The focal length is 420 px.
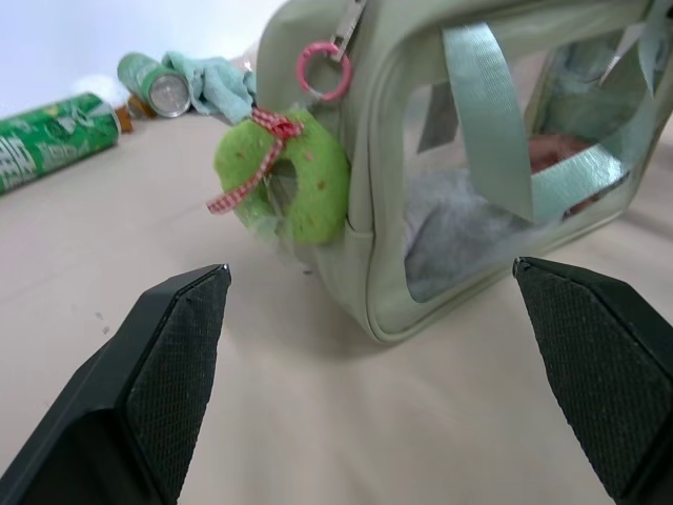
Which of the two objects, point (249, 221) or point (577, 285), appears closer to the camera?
point (577, 285)

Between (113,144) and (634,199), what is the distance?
19.38 inches

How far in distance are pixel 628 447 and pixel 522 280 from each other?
0.044 meters

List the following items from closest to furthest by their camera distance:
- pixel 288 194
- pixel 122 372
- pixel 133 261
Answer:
1. pixel 122 372
2. pixel 288 194
3. pixel 133 261

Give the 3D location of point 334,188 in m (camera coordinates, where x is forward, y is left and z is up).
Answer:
(0.173, 0.001, 0.027)

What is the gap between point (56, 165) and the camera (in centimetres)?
39.6

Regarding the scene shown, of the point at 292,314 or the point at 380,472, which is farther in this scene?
the point at 292,314

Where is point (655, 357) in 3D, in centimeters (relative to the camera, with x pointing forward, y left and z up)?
(6.0, -4.7, -1.5)

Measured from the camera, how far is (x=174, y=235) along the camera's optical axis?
0.307 meters

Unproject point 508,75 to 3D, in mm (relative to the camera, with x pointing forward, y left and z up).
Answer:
(154, -64, 67)

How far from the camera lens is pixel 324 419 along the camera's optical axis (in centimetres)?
17.4

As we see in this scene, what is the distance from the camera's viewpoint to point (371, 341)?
206mm

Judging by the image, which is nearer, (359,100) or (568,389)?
(568,389)

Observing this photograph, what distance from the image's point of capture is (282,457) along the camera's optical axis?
16.1cm

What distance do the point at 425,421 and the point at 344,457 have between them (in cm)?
3.6

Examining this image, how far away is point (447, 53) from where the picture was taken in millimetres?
149

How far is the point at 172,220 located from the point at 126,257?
52 millimetres

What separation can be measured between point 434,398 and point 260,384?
7.8cm

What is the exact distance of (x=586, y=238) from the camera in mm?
263

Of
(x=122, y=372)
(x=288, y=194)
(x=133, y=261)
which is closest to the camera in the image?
(x=122, y=372)

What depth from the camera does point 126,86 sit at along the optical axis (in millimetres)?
517

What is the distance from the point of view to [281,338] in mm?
211

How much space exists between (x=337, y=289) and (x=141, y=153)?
329 mm
